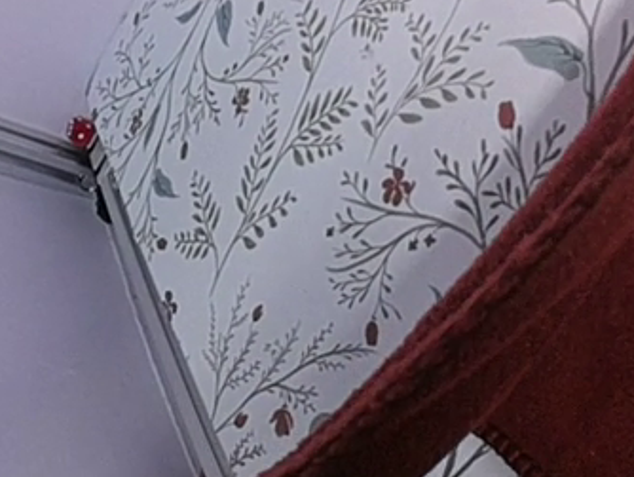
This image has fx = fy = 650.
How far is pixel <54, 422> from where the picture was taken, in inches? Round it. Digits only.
12

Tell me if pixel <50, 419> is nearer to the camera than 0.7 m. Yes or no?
yes

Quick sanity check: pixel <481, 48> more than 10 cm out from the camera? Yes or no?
yes

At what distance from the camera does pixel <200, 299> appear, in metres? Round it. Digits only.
0.29

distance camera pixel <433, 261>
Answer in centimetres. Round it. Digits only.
21

